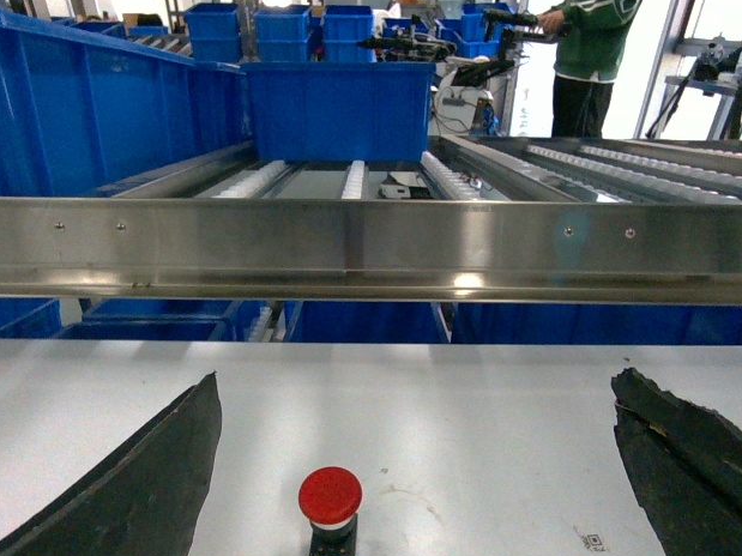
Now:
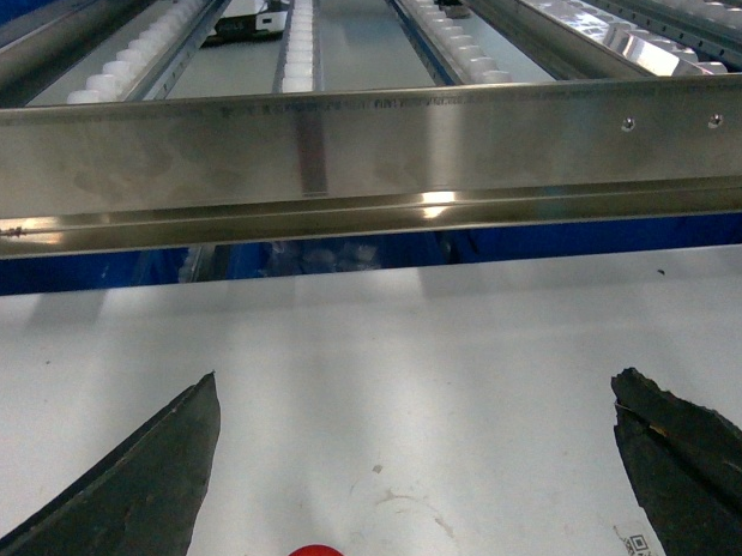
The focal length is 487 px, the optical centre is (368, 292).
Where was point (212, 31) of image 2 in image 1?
[290, 185]
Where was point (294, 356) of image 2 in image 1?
[327, 393]
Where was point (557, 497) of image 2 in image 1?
[528, 502]
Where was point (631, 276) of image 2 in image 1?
[602, 360]
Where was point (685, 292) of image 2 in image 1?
[646, 374]
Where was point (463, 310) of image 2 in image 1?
[462, 373]
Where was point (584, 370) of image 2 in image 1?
[557, 420]
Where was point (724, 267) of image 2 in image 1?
[681, 360]
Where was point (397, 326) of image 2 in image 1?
[409, 380]
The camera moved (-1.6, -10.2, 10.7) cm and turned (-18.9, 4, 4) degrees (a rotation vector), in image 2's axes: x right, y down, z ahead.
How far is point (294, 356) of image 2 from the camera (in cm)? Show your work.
Match in image 1: (327, 393)
Lens distortion: small
Without the rotation = (327, 393) rotated by (18.9, -4, -4) degrees = (295, 235)
Shift in y = 235 - 356 = -121 px
Pixels from centre = 235 - 292 = -57 px
Depth = (focal length * move down - pixels from centre * move ahead) / shift = (487 * (-10.2) - (-57) * 10.7) / (-121) = (-4967.4 - (-609.9)) / (-121) = -4357.5 / (-121) = 36.0 cm
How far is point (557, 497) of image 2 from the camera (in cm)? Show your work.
Match in image 1: (528, 502)
Lens distortion: small
Without the rotation = (528, 502) rotated by (18.9, -4, -4) degrees = (488, 318)
Shift in y = 318 - 497 = -179 px
Pixels from centre = 318 - 292 = 26 px
Depth = (focal length * move down - pixels from centre * move ahead) / shift = (487 * (-10.2) - 26 * 10.7) / (-179) = (-4967.4 - 278.2) / (-179) = -5245.6 / (-179) = 29.3 cm
